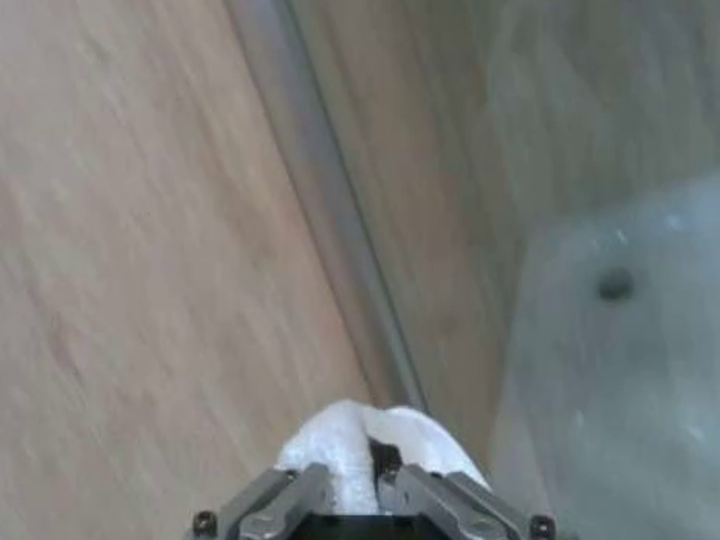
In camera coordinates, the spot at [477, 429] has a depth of 0.503 m.
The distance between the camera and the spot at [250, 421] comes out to 0.340 m.
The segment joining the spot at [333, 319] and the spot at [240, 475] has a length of 0.137 m.
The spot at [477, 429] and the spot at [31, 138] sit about 0.416 m from each other.
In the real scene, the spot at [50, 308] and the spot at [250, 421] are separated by 0.141 m, point to point.
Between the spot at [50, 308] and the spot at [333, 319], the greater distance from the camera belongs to the spot at [333, 319].
